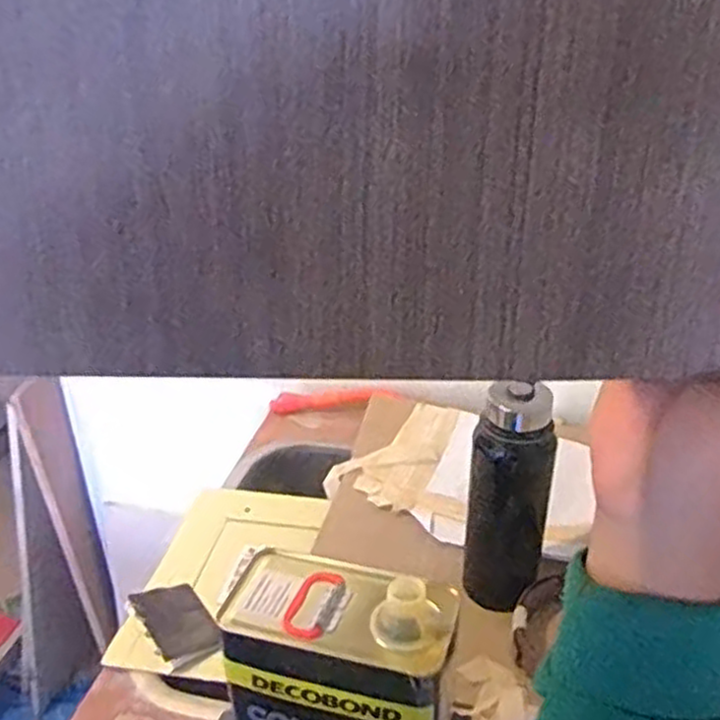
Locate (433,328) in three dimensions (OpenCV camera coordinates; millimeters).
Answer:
(25, -11, 263)

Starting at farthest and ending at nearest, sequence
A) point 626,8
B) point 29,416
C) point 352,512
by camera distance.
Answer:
1. point 29,416
2. point 352,512
3. point 626,8

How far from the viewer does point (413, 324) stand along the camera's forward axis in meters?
0.262

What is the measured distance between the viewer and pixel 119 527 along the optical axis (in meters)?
1.501

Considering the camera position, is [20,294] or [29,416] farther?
[29,416]

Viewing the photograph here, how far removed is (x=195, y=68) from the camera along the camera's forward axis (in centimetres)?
24.3

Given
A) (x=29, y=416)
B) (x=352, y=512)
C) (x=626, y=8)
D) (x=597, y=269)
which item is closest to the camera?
(x=626, y=8)

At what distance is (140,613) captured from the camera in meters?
0.835

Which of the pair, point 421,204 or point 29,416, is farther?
point 29,416

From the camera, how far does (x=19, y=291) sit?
26.0 cm

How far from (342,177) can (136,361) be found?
0.092 metres

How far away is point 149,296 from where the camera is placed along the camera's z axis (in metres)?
0.261

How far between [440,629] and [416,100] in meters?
0.396

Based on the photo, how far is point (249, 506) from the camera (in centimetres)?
100.1

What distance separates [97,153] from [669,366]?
0.204m

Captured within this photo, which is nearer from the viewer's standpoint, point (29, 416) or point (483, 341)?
point (483, 341)

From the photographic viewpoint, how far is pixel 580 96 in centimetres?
23.8

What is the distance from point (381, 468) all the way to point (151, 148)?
31.81 inches

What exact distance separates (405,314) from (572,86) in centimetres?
8.8

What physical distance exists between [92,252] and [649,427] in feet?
0.664

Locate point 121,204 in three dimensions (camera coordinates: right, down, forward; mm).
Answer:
(-75, -49, 255)

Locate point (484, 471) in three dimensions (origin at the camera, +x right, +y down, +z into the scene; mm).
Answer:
(127, 114, 774)

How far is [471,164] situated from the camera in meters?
0.247
